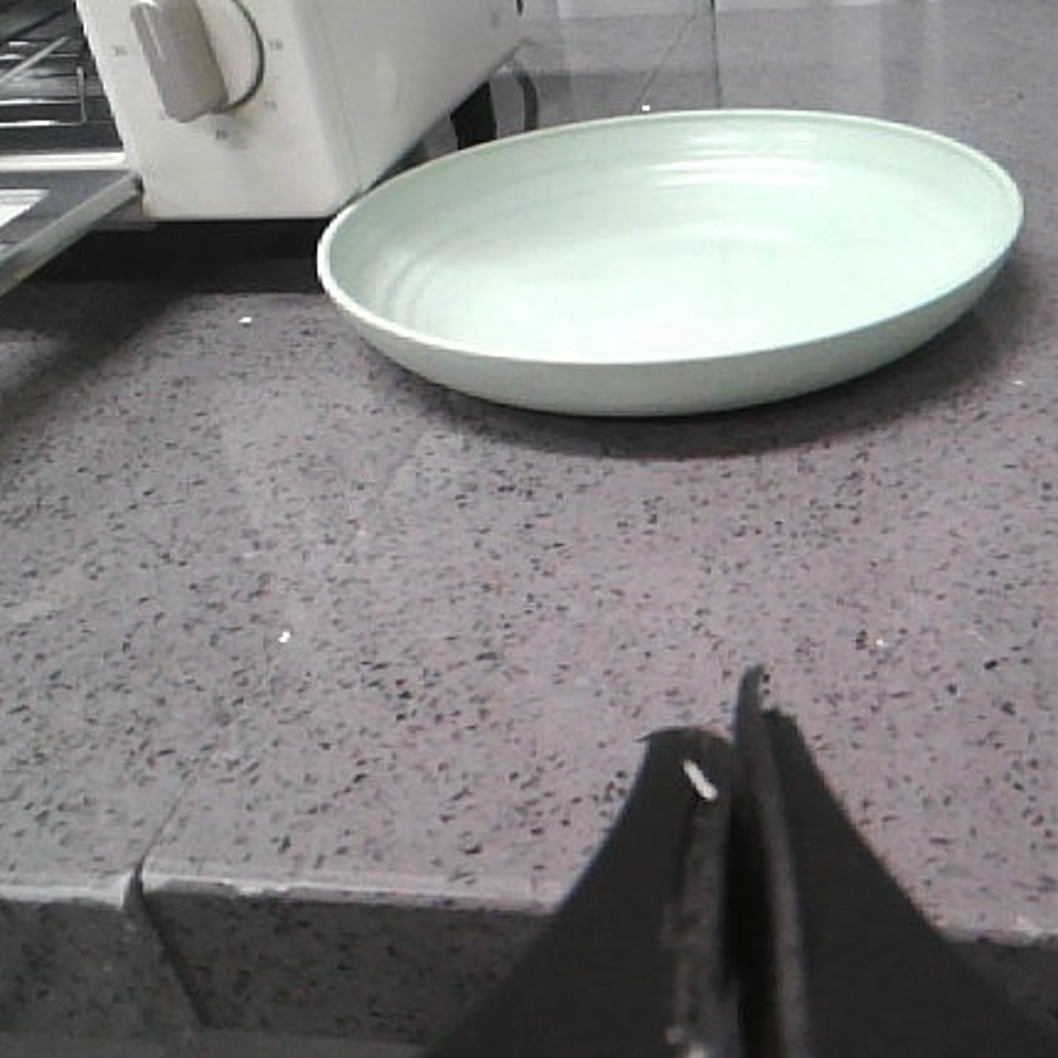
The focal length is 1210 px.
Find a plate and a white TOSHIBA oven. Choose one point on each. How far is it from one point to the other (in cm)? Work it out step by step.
Plate: at (653, 262), depth ≈ 37.8 cm
White TOSHIBA oven: at (139, 70), depth ≈ 34.5 cm
Offset across the image ≈ 15.1 cm
Depth offset = 37.8 − 34.5 = 3.3 cm
Straight-line distance = √(offset across the image² + depth offset²) = √(15.1² + 3.3²) = 15.5 cm
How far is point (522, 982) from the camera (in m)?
0.073
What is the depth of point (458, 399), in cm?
31.7
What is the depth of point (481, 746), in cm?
20.8
